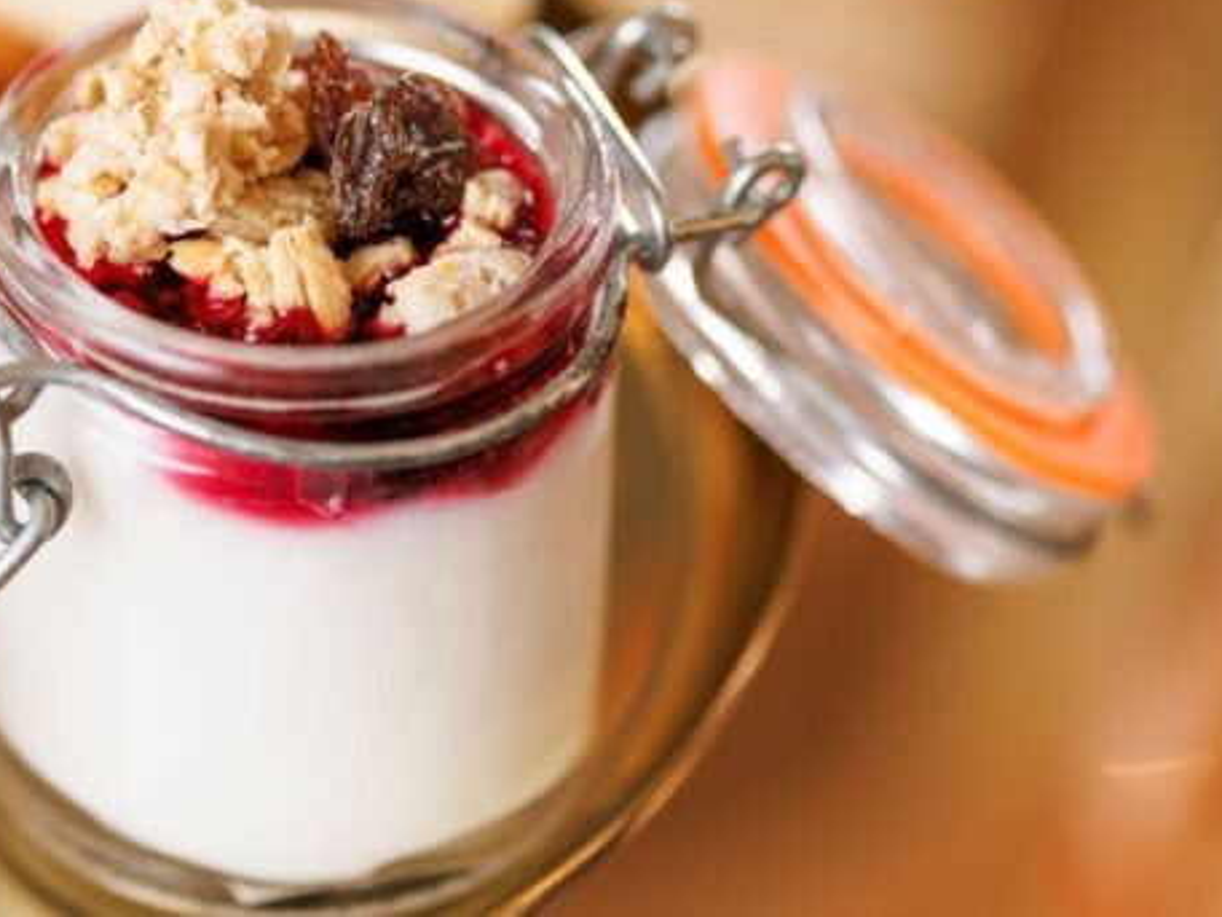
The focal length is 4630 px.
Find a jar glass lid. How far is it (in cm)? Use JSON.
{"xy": [901, 325], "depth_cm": 39.4}
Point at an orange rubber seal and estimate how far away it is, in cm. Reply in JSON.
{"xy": [891, 336], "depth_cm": 39.3}
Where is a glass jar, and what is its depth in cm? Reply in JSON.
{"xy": [285, 569], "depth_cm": 35.0}
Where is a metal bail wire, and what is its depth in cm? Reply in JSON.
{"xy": [28, 368], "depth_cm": 34.6}
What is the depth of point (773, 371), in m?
0.388
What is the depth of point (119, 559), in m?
0.355
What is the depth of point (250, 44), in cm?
35.5
